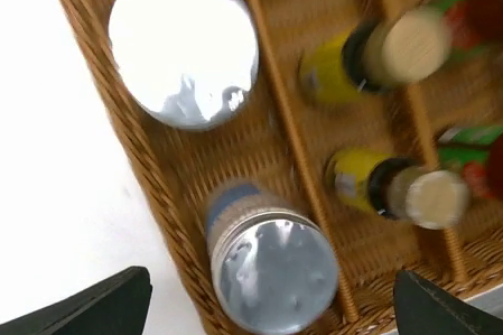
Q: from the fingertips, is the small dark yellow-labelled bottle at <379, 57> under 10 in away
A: yes
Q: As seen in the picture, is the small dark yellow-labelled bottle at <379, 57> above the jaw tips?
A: Yes.
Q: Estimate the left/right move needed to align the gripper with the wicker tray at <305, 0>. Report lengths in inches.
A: That's 0.7 in right.
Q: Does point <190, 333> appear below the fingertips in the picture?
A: Yes.
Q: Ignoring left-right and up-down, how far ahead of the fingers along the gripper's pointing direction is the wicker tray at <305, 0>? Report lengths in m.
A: 0.250 m from the fingertips.
